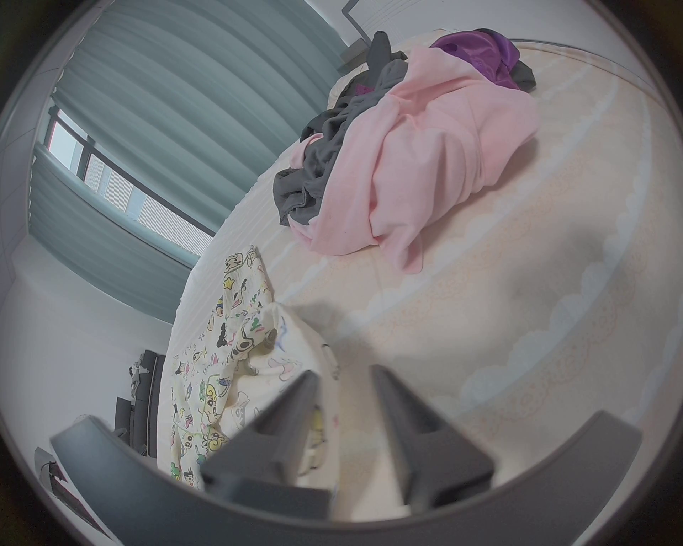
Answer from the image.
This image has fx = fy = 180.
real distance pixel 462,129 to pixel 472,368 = 0.136 m
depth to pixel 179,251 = 1.331 m
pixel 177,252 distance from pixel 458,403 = 1.992 m
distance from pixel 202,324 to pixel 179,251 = 1.486 m
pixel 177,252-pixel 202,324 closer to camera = pixel 202,324
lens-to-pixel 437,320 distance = 0.098 m
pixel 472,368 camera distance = 0.075 m
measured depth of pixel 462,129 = 0.081 m
